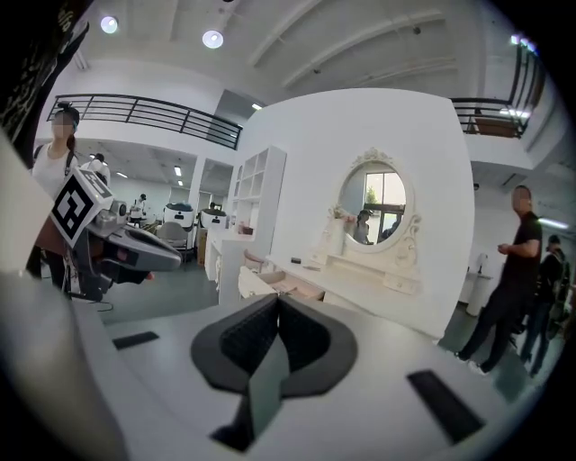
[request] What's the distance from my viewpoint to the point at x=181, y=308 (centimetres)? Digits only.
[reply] 108.7
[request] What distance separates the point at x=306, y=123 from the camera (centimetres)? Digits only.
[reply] 133.1
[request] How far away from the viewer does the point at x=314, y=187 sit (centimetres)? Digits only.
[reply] 119.3
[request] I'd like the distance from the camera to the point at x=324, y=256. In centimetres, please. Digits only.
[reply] 90.6
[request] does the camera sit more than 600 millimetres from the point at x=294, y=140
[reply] Yes.
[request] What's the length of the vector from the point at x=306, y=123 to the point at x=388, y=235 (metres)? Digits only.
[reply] 1.467
